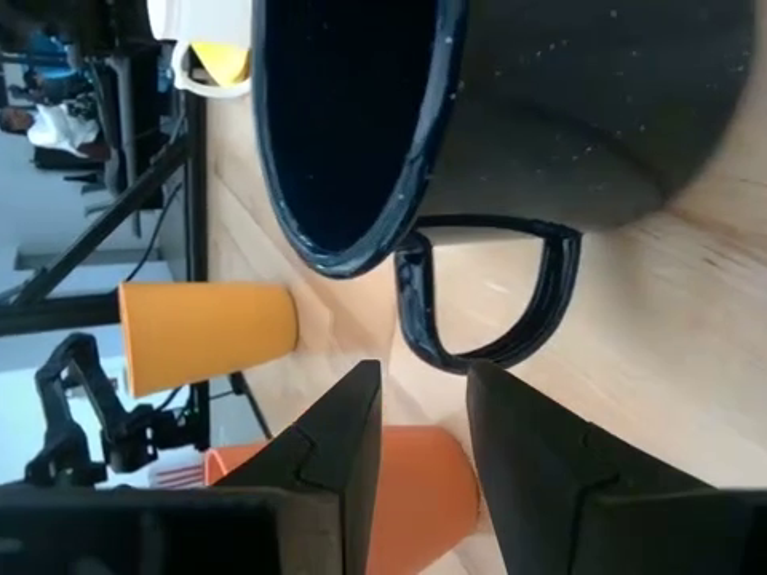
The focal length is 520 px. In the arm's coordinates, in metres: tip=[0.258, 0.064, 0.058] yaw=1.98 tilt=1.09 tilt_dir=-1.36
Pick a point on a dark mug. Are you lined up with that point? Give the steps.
Dark mug: at (470, 118)
Where the gripper would land, going straight down: (660, 333)
Offset right in the image ≈ 0.012 m (as if seen from straight overhead; perspective puts the point's pixel left of the landing spot)
Offset up in the image ≈ 0.052 m
Image right, in the arm's axes = (cos(yaw), sin(yaw)) = (cos(1.98), sin(1.98)) = (-0.398, 0.917)
Image up, in the arm's axes = (-sin(yaw), cos(yaw)) = (-0.917, -0.398)
Move = offset right × image right + offset up × image up = 0.012 × (-0.398, 0.917) + 0.052 × (-0.917, -0.398) = (-0.052, -0.010) m
Target = tip + move = (0.258, 0.064) + (-0.052, -0.010) = (0.206, 0.054) m
Distance to move = √((-0.052)² + (-0.010)²) = 0.053 m
Lined up (within 0.02 m)? 0.053 ≥ 0.02, so no
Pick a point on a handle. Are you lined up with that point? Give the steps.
Handle: at (534, 328)
Where the gripper would land, going straight down: (660, 333)
Offset right in the image ≈ -0.016 m
Offset up in the image ≈ 0.001 m
Image right, in the arm's axes = (cos(yaw), sin(yaw)) = (cos(1.98), sin(1.98)) = (-0.398, 0.917)
Image up, in the arm's axes = (-sin(yaw), cos(yaw)) = (-0.917, -0.398)
Move = offset right × image right + offset up × image up = -0.016 × (-0.398, 0.917) + 0.001 × (-0.917, -0.398) = (0.005, -0.015) m
Target = tip + move = (0.258, 0.064) + (0.005, -0.015) = (0.263, 0.049) m
Distance to move = √(0.005² + (-0.015)²) = 0.016 m
Lined up (within 0.02 m)? 0.016 < 0.02, so yes
